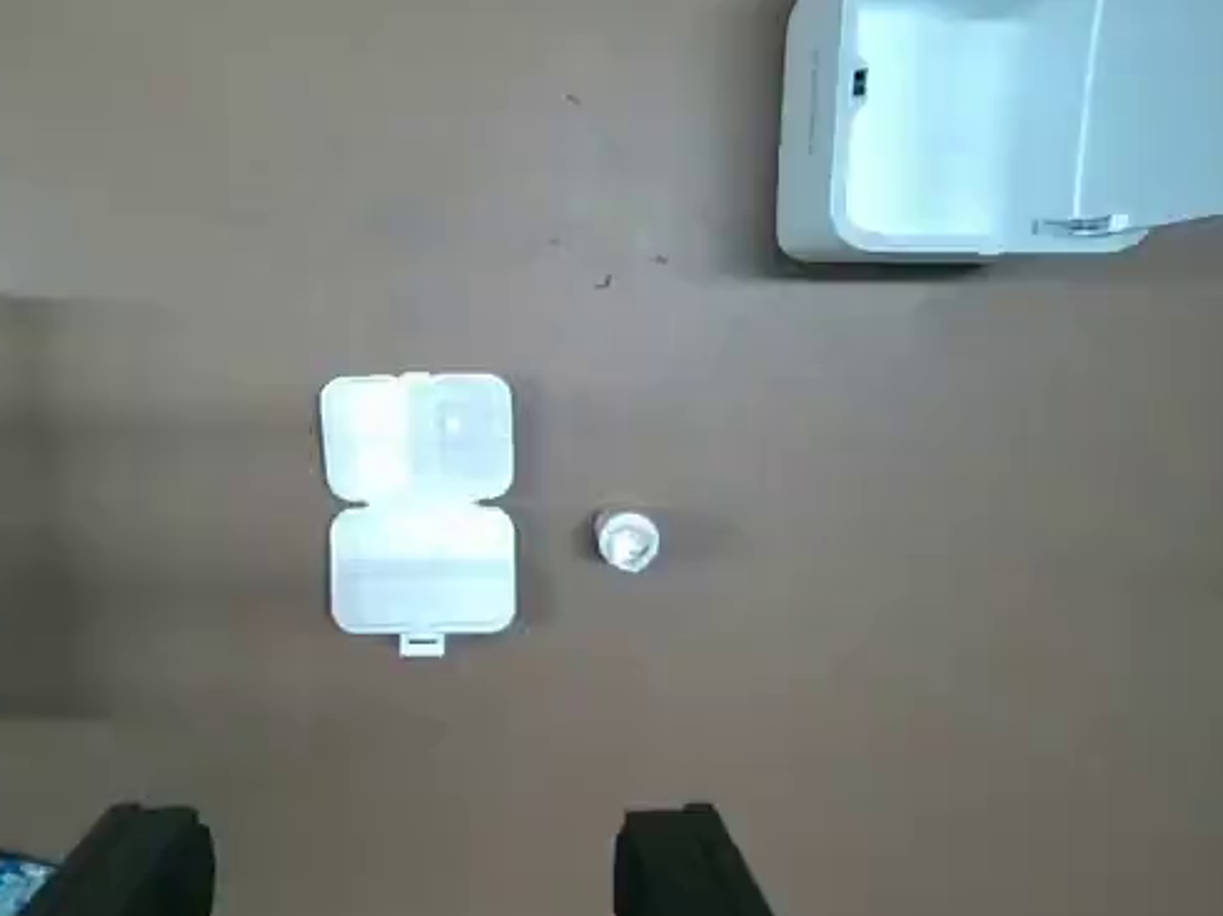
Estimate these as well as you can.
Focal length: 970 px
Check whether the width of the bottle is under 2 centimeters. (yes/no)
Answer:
no
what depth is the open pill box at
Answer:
The open pill box is at a depth of 57.7 centimeters.
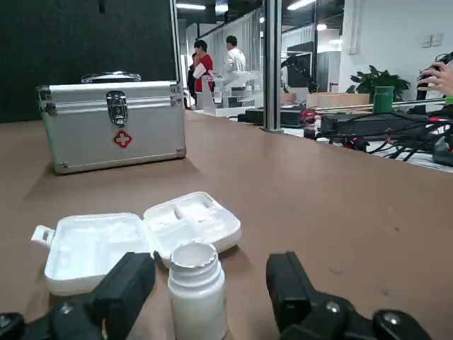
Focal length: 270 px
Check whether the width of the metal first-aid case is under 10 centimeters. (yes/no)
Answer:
no
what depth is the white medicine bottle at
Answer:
The white medicine bottle is at a depth of 14.4 centimeters.
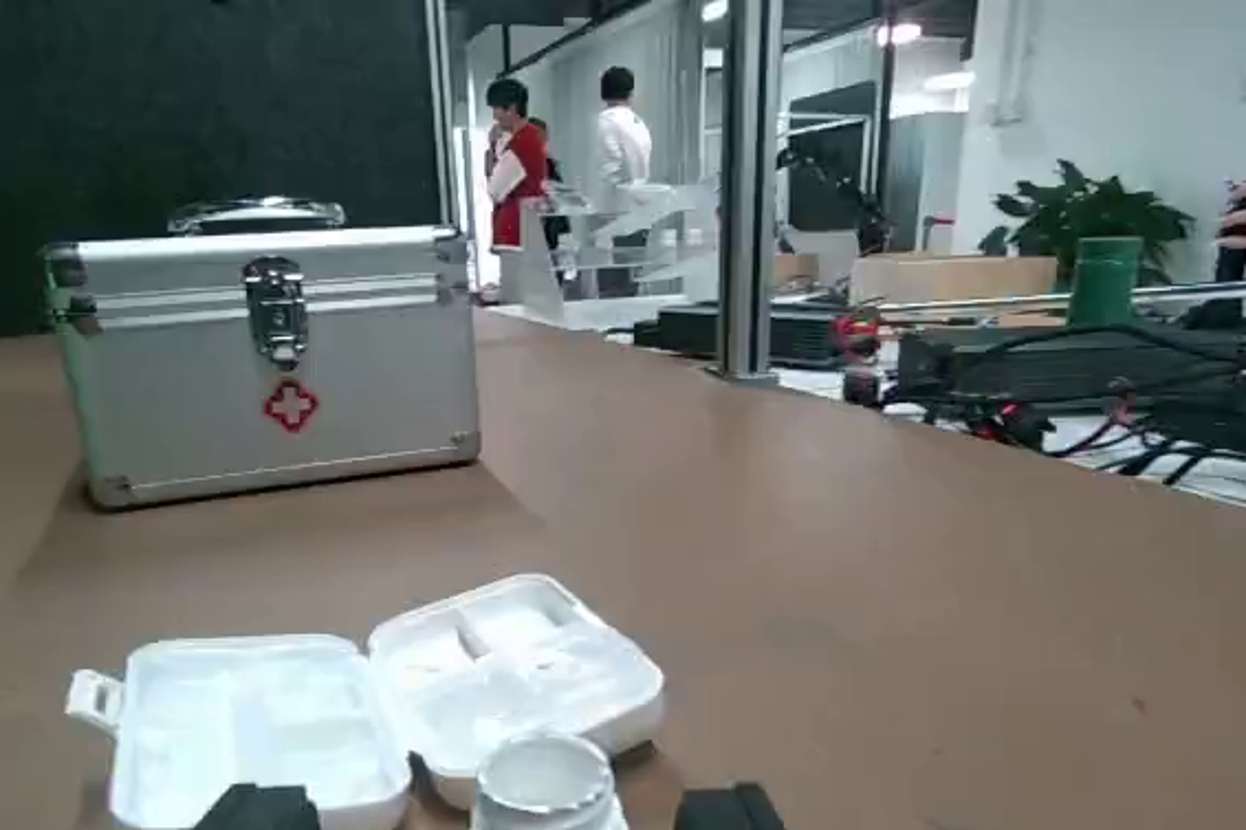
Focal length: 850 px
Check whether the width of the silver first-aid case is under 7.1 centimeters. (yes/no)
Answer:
no
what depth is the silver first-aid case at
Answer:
The silver first-aid case is at a depth of 51.9 centimeters.
